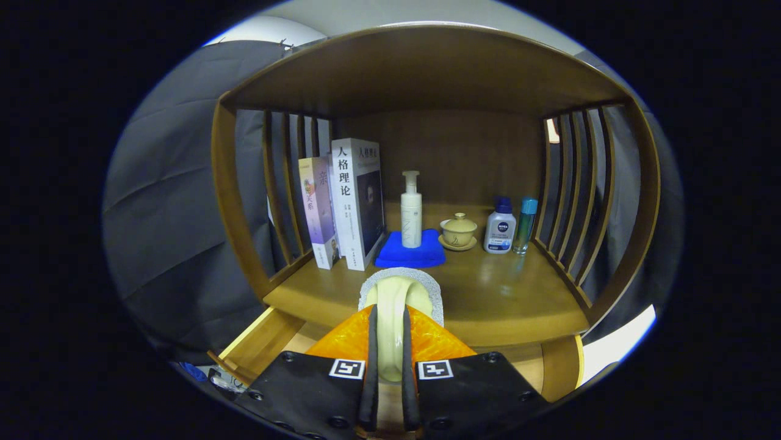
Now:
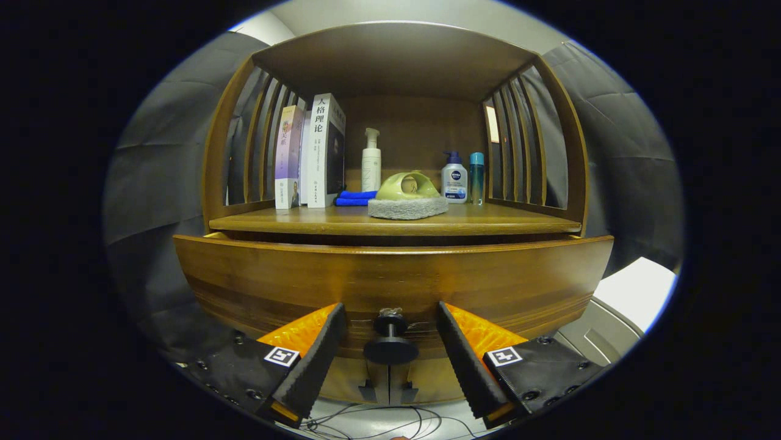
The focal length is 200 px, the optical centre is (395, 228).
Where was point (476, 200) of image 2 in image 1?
[520, 248]
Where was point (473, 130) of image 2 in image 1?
[530, 153]
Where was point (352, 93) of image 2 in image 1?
[383, 109]
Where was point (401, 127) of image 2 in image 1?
[445, 153]
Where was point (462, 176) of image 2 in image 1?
[510, 228]
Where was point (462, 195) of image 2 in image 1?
[505, 246]
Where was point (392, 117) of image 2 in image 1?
[435, 139]
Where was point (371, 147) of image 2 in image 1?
[411, 193]
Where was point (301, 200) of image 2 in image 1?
[342, 253]
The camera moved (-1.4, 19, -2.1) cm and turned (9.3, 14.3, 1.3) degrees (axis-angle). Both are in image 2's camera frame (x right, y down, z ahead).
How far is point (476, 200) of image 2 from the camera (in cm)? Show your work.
In image 1: (520, 248)
Lens distortion: too large to triangulate
Depth by eye ≈ 44.9 cm
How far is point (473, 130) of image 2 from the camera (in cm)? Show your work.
In image 1: (530, 153)
Lens distortion: too large to triangulate
Depth by eye ≈ 47.8 cm
